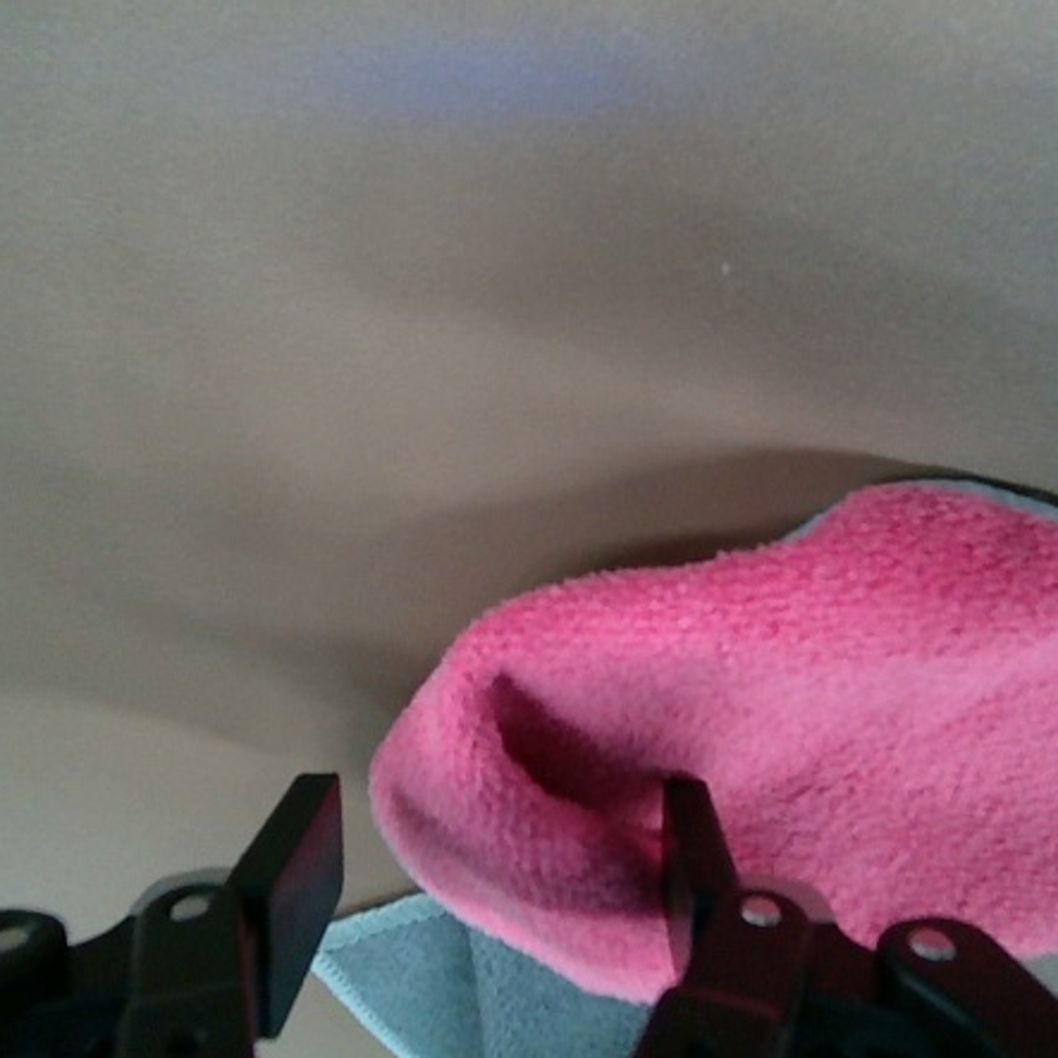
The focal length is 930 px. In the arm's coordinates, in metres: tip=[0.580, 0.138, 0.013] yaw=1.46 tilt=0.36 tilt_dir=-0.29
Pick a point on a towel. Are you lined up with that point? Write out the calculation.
Towel: pixel (923, 700)
Spot straight below the gripper: (506, 824)
Error right in the picture ≈ 0.064 m
Error up in the picture ≈ 0.035 m
Picture right, in the arm's axes = (cos(yaw), sin(yaw)) = (cos(1.46), sin(1.46)) = (0.111, 0.994)
Picture up, in the arm's axes = (-sin(yaw), cos(yaw)) = (-0.994, 0.111)
Move = error right × picture right + error up × picture up = 0.064 × (0.111, 0.994) + 0.035 × (-0.994, 0.111) = (-0.028, 0.068) m
New position = tip + move = (0.580, 0.138) + (-0.028, 0.068) = (0.552, 0.206) m
Distance to move = √((-0.028)² + 0.068²) = 0.074 m
Lined up (within 0.02 m)? 0.074 ≥ 0.02, so no
